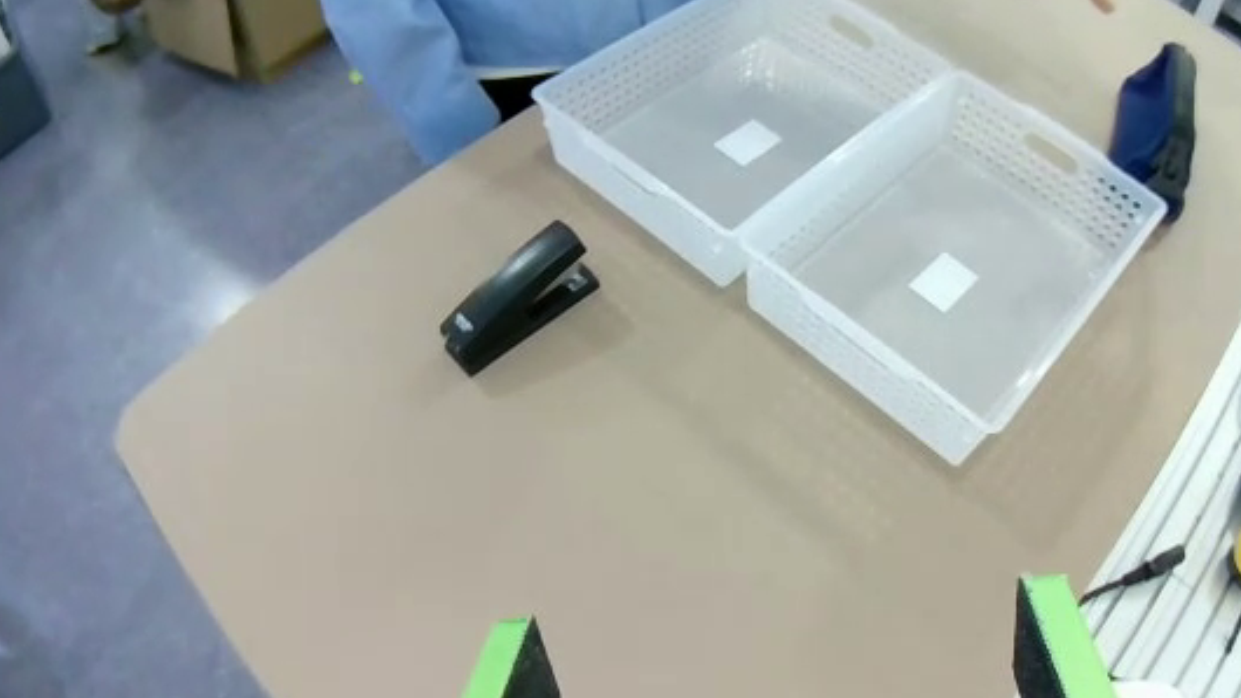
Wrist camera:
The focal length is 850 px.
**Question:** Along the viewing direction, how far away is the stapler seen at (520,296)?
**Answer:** ~56.2cm

